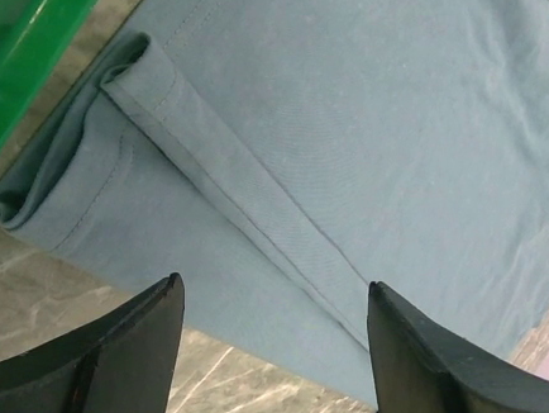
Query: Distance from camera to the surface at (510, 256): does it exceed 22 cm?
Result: yes
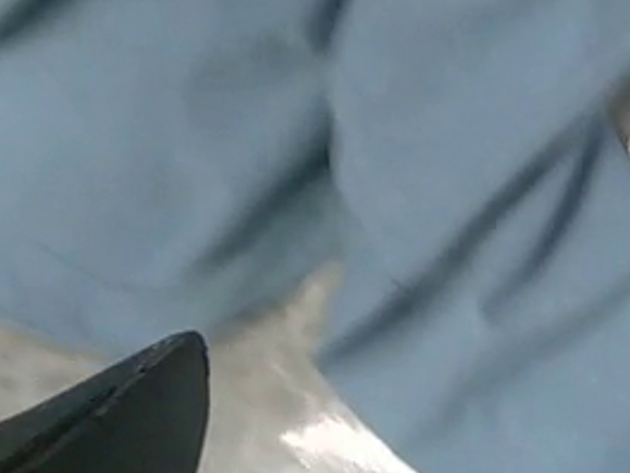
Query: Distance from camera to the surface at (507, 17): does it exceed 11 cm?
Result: yes
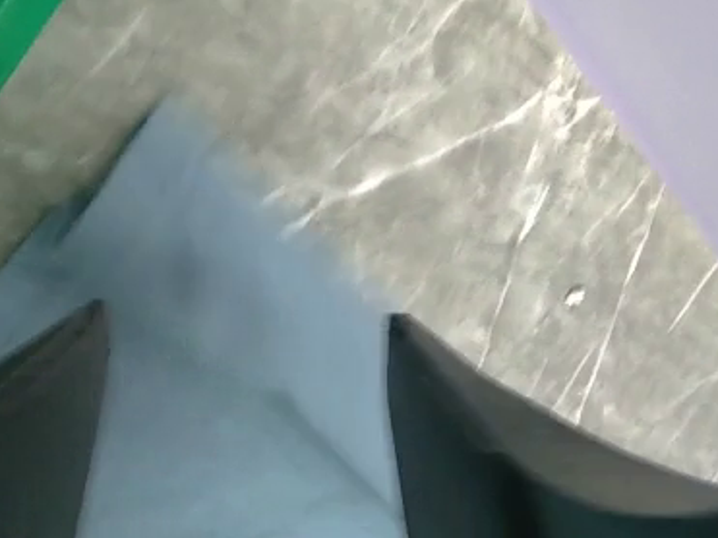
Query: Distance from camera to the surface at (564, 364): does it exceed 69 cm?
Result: no
